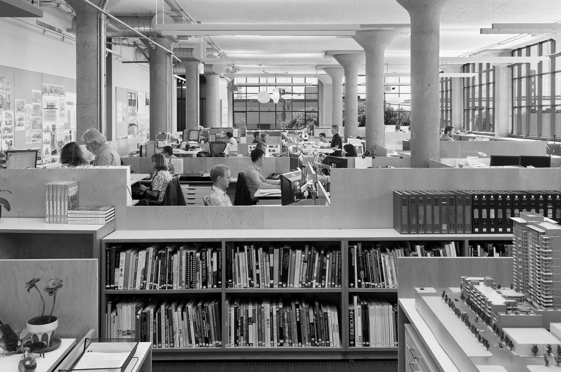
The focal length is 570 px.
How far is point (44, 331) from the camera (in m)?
2.547
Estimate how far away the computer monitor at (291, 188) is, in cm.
565.2
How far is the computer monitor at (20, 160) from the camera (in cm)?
685.2
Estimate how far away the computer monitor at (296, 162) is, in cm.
870.3
